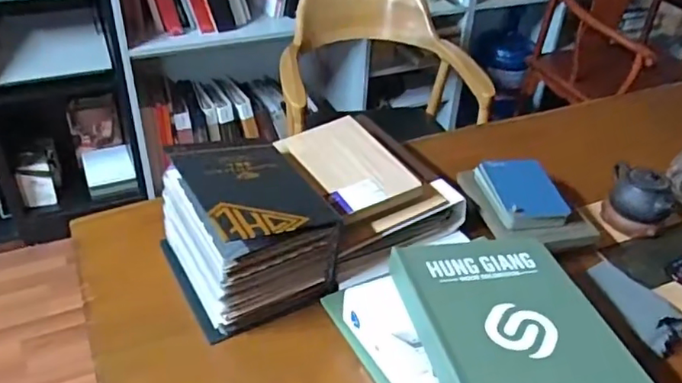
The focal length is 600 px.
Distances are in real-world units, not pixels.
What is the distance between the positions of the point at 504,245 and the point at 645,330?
20.9cm

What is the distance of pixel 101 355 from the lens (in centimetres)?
74.2

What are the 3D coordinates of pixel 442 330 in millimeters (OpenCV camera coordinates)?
(113, 155, 670)

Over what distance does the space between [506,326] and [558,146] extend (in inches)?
31.65

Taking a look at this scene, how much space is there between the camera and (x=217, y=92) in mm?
2044

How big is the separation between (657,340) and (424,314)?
32.4 cm

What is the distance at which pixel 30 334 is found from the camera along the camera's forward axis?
170.2cm

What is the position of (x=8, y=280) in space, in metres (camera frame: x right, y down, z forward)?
(-0.997, 0.266, 1.819)

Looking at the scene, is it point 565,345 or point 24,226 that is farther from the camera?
point 24,226

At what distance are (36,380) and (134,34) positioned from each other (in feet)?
3.18

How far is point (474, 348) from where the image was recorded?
656mm

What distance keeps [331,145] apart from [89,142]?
1324 mm

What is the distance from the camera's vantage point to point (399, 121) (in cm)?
213.3

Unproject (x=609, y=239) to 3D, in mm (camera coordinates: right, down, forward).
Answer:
(433, 77, 968)

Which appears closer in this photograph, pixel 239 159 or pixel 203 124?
pixel 239 159

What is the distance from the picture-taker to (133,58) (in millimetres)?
1748

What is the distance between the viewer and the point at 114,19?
165.9 centimetres

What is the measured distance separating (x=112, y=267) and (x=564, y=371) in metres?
0.60

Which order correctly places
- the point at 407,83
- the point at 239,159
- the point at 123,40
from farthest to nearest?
the point at 407,83, the point at 123,40, the point at 239,159

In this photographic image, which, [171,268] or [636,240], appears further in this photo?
[636,240]

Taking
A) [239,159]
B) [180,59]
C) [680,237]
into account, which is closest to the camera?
[239,159]

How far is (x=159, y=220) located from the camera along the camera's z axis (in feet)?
2.94

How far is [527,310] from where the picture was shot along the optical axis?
2.347 feet
